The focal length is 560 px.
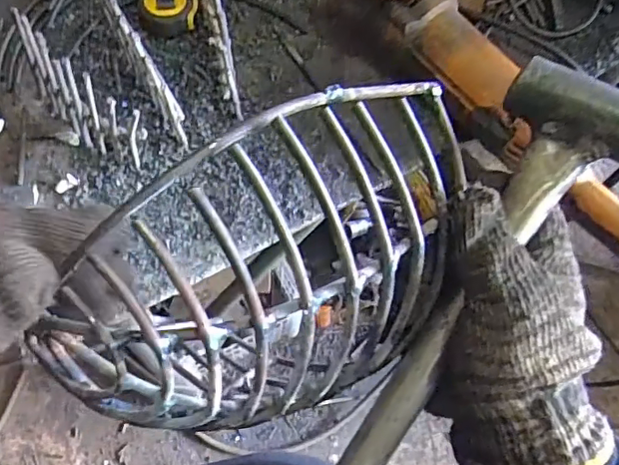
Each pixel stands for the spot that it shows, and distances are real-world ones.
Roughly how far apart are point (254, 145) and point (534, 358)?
336mm

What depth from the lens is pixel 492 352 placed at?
0.856 ft

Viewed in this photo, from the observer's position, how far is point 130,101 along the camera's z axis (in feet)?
1.727

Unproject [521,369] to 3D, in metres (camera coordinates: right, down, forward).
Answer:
(0.095, 0.062, 0.258)

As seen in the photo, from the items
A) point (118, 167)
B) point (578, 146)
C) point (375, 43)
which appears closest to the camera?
point (578, 146)

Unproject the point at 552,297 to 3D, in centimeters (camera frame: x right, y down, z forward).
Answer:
(10.9, 3.0, 26.1)

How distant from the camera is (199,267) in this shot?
466mm

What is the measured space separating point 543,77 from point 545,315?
4.50 inches

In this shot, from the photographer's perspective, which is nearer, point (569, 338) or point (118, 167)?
point (569, 338)

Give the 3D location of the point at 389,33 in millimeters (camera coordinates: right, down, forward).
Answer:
(72, -181, 527)

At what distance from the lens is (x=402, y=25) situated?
515 mm

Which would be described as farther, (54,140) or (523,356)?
(54,140)

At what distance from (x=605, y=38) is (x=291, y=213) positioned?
353mm

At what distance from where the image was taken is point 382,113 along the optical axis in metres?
0.412

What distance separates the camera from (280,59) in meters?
0.569

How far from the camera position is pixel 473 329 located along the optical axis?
0.875 ft

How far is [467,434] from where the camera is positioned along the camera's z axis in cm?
30.3

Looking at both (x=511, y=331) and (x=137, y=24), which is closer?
(x=511, y=331)

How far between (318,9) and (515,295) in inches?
17.48

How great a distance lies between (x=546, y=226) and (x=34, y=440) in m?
1.275

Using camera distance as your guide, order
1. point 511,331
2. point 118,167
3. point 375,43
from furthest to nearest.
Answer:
point 375,43 > point 118,167 > point 511,331

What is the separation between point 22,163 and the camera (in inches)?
19.42

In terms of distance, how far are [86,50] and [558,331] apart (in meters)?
0.496
